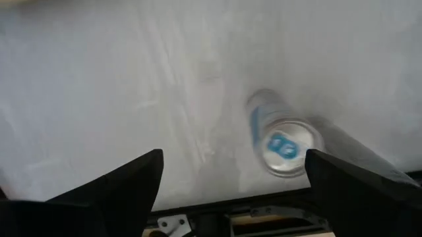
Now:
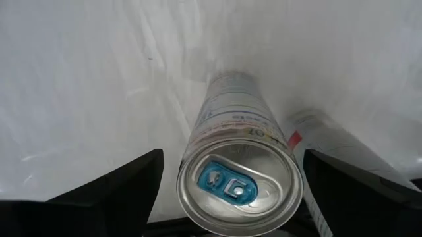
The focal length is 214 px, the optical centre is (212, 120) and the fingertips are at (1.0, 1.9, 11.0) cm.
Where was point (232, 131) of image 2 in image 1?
[285, 118]
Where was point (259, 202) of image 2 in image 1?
[298, 158]
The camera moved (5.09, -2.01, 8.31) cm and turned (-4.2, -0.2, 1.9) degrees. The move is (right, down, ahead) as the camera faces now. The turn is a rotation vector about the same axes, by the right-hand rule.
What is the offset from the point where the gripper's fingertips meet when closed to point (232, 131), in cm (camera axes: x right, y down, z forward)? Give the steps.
Match in image 1: (285, 118)
Lens distortion: small
Without the rotation = (285, 118) rotated by (4.2, 0.2, -1.9) degrees = (286, 100)
Parallax in x = 286 - 232 = 54 px
Pixels from centre = 286 - 212 = 74 px
Depth = (focal length * move right - pixels from centre * move ahead) / parallax = (214 * 5.09 - 74 * 8.31) / 54 = (1089.26 - 614.94) / 54 = 474.32 / 54 = 8.8 cm
Right of the camera = (x - centre x) * depth / focal length = (232 - 212) * 8.8 / 214 = 0.8 cm
Down from the camera = (y - centre y) * depth / focal length = (131 - 120) * 8.8 / 214 = 0.5 cm
From the fingertips = (right, down, depth) - fingertips = (0.8, 0.5, 8.8) - (1.0, 1.9, 11.0) = (-0.2, -1.4, -2.2) cm
Would the fingertips close on that exact spot? no
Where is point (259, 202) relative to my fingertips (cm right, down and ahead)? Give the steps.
Match in image 1: (298, 158)
Lens distortion: small
Without the rotation = (298, 158) rotated by (4.2, 0.2, -1.9) degrees = (299, 139)
Parallax in y = 139 - 202 = -63 px
Pixels from centre = 139 - 120 = 19 px
Depth = (focal length * move down - pixels from centre * move ahead) / parallax = (214 * (-2.01) - 19 * 8.31) / (-63) = (-430.14 - 157.89) / (-63) = -588.03 / (-63) = 9.3 cm
Right of the camera = (x - centre x) * depth / focal length = (259 - 212) * 9.3 / 214 = 2.0 cm
Down from the camera = (y - centre y) * depth / focal length = (202 - 120) * 9.3 / 214 = 3.6 cm
From the fingertips = (right, down, depth) - fingertips = (2.0, 3.6, 9.3) - (1.0, 1.9, 11.0) = (1.0, 1.7, -1.7) cm
Would the fingertips close on that exact spot? maybe
